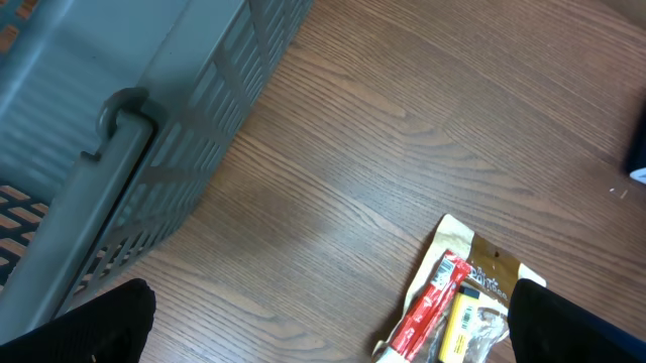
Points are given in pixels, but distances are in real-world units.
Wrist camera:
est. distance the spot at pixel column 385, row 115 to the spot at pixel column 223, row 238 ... 23.9 cm.
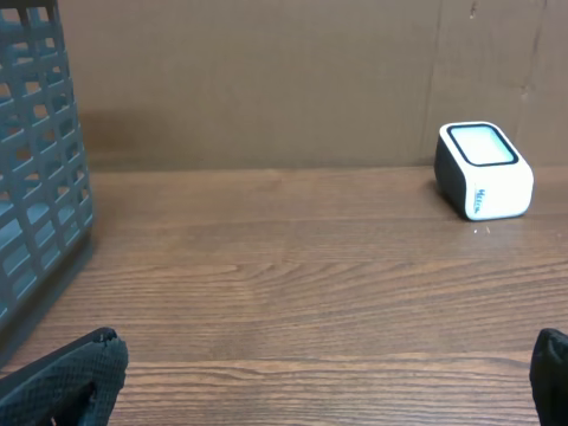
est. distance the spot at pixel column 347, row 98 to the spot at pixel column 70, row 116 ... 36.8 cm.
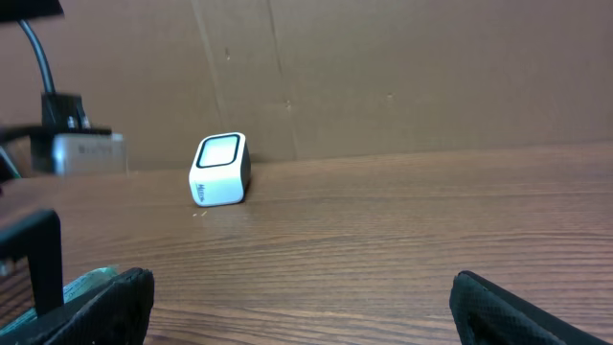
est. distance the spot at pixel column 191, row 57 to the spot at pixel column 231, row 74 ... 8.7 cm.
